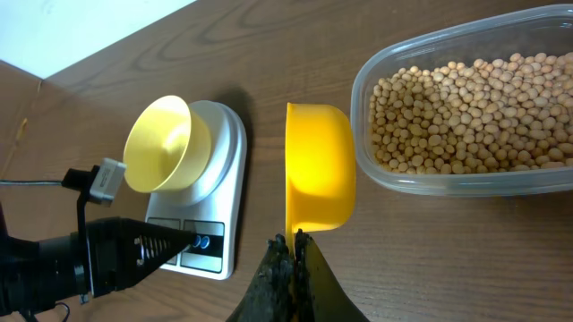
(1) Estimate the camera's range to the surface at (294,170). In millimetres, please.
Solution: I'd say 100 mm.
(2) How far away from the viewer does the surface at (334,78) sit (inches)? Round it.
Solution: It's 13 in away.
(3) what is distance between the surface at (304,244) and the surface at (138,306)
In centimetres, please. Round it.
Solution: Just about 40 cm.
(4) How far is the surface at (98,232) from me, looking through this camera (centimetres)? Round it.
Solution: The depth is 26 cm.
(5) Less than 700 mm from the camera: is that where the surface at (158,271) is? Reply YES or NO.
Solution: YES
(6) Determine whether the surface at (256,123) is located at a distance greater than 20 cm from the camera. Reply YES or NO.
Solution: YES
